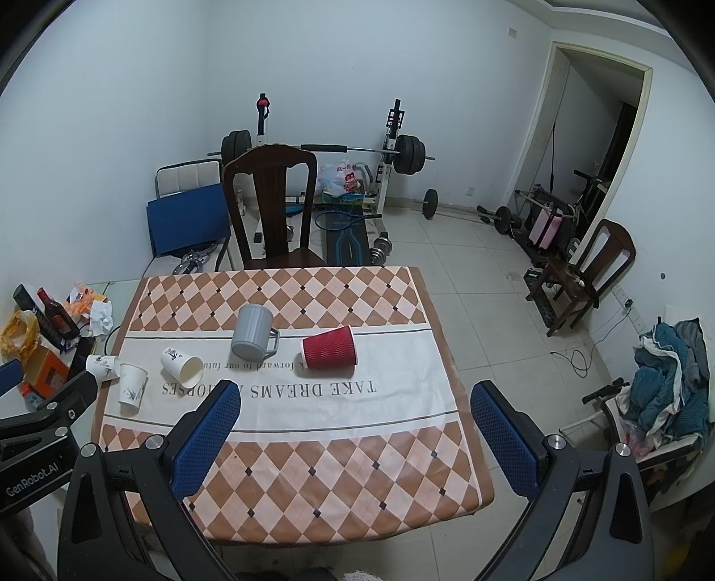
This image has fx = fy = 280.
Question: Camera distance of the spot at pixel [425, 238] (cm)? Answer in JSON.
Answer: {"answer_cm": 226.7}

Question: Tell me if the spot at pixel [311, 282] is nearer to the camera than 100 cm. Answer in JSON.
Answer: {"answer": true}

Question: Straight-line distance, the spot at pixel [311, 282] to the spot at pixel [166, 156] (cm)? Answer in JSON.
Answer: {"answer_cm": 129.9}

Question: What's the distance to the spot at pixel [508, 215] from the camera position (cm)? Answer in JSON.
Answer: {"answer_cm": 243.3}

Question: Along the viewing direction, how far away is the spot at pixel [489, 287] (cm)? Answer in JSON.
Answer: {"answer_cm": 195.0}

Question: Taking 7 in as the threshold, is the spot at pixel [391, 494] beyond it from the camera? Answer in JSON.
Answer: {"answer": true}

